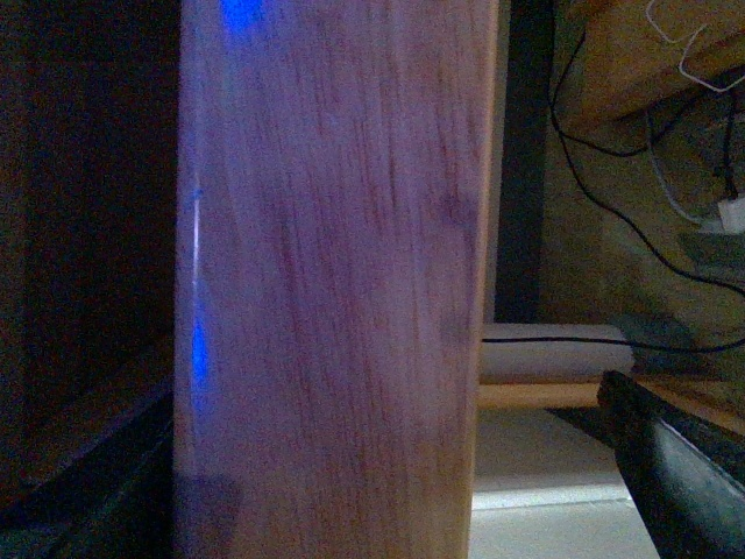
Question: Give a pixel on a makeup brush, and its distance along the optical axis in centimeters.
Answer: I don't see a makeup brush.

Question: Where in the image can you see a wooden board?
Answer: x=336, y=292

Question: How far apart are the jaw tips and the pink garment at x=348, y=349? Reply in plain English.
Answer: I can't find the pink garment in this picture.

